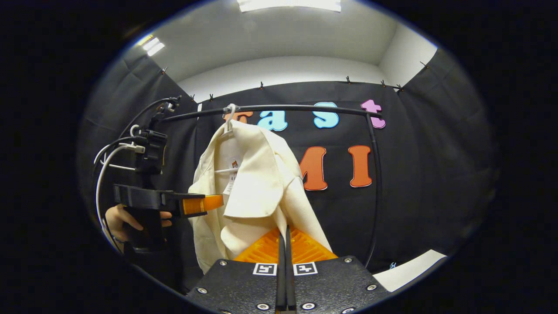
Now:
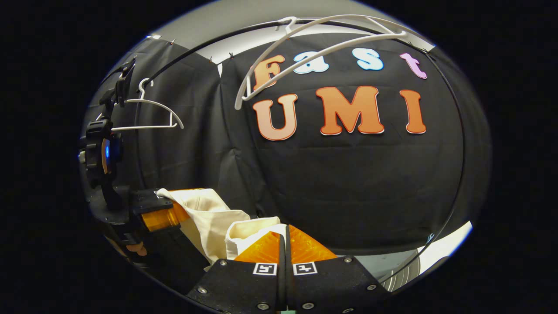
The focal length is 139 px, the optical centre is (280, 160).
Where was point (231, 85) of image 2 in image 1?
[205, 130]
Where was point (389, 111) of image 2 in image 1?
[335, 168]
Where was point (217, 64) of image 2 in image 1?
[197, 104]
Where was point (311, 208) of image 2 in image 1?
hidden
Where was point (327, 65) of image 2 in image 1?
[286, 124]
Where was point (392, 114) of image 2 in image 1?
[337, 171]
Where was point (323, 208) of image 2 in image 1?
hidden
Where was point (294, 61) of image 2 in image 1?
[260, 117]
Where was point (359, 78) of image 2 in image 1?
[311, 138]
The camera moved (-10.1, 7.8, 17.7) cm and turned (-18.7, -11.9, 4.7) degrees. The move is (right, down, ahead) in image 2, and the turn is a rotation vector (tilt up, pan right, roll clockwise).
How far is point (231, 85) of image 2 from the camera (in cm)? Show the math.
In image 1: (205, 130)
Lens distortion: too large to triangulate
Estimated depth ≈ 95.3 cm
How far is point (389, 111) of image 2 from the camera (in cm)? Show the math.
In image 1: (335, 168)
Lens distortion: too large to triangulate
Estimated depth ≈ 56.5 cm
